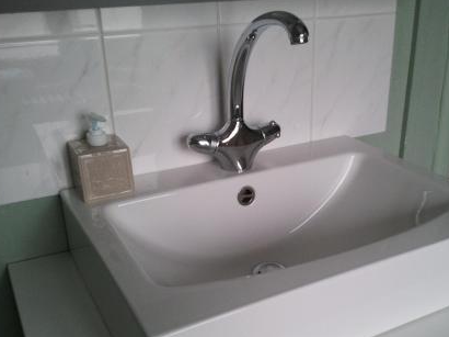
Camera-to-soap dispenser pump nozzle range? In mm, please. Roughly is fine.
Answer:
1116 millimeters
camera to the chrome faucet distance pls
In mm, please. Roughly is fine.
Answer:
1217 millimeters
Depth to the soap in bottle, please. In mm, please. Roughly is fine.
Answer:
1112 millimeters
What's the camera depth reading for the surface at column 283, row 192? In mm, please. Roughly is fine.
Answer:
1247 millimeters
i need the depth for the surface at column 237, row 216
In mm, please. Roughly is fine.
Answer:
1210 millimeters
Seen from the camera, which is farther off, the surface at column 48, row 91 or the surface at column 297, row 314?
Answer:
the surface at column 48, row 91
